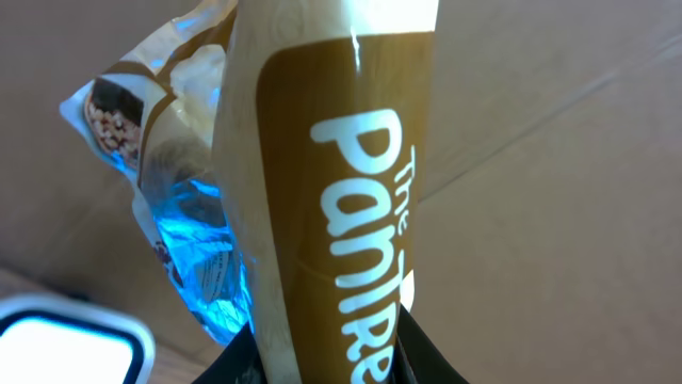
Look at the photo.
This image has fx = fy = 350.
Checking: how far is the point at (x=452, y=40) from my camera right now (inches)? 6.7 inches
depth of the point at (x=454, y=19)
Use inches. 6.5 inches
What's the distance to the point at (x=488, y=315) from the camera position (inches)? 11.0 inches
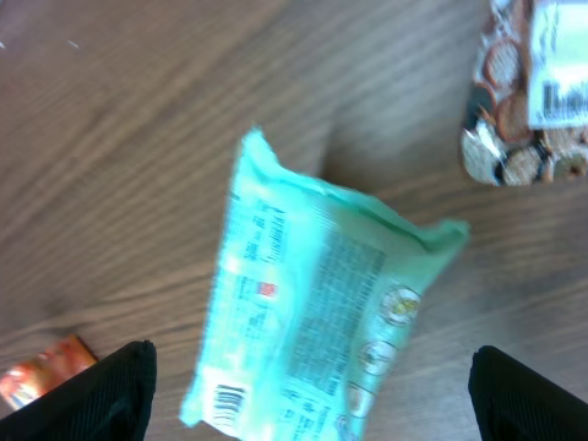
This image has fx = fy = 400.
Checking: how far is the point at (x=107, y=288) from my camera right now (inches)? 12.0 inches
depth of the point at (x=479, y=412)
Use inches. 3.5 inches
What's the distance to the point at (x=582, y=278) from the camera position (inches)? 7.8 inches
